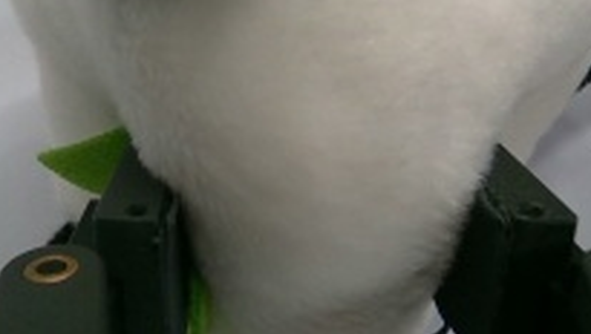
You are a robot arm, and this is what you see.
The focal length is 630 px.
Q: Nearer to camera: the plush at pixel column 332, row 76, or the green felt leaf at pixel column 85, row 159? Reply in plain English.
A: Between the green felt leaf at pixel column 85, row 159 and the plush at pixel column 332, row 76, the nearer to the camera turns out to be the plush.
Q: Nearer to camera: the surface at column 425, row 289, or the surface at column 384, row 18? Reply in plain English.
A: Between the surface at column 384, row 18 and the surface at column 425, row 289, the nearer to the camera turns out to be the surface at column 384, row 18.
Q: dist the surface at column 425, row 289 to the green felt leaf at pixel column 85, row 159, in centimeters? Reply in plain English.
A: In the real scene, the surface at column 425, row 289 and the green felt leaf at pixel column 85, row 159 are separated by 6cm, point to point.
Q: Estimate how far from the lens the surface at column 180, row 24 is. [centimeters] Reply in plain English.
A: The surface at column 180, row 24 lies at roughly 7cm from the camera.
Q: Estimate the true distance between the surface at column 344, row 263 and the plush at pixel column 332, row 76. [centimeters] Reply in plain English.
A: The segment joining the surface at column 344, row 263 and the plush at pixel column 332, row 76 has a length of 3cm.
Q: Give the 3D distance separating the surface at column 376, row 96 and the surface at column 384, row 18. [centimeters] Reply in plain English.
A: The direct distance between the surface at column 376, row 96 and the surface at column 384, row 18 works out to 1cm.
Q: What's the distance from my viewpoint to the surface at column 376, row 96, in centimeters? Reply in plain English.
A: The camera sees the surface at column 376, row 96 at a depth of 7cm.
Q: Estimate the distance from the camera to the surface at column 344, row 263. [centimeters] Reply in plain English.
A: The scene depth at the surface at column 344, row 263 is 8cm.
